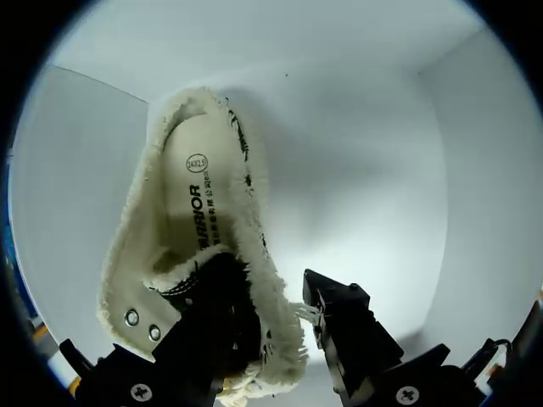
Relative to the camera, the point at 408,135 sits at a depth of 11.7 centimeters.
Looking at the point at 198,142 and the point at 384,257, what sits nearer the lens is the point at 198,142.
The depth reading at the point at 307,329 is 15.6 centimeters.
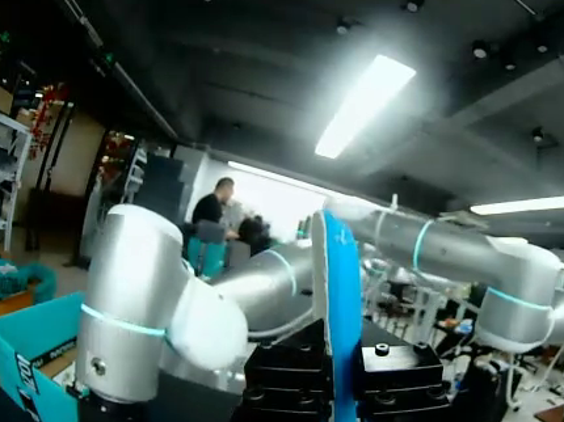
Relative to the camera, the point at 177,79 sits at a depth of 377.7 centimeters.
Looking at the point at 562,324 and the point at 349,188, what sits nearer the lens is the point at 562,324.
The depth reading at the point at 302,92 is 327.7 centimeters.
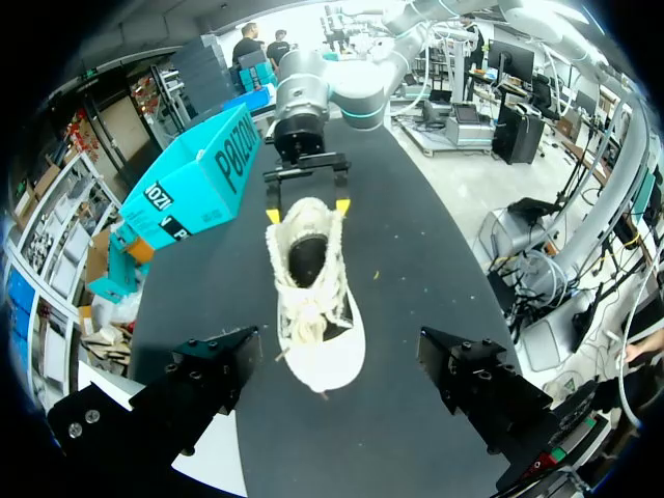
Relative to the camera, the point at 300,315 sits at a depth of 19.8 centimeters.
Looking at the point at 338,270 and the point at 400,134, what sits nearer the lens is the point at 338,270.
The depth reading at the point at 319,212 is 32.5 centimeters.
